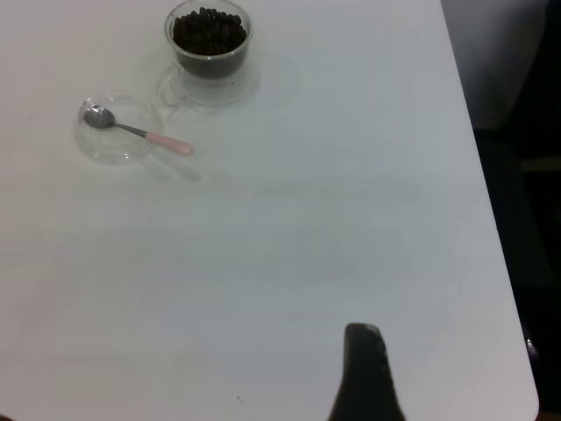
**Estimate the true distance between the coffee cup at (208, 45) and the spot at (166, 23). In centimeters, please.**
5.0 centimeters

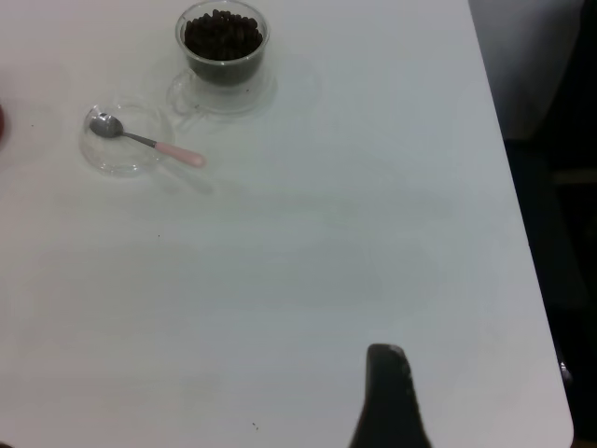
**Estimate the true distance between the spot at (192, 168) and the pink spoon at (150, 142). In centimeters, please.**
5.0 centimeters

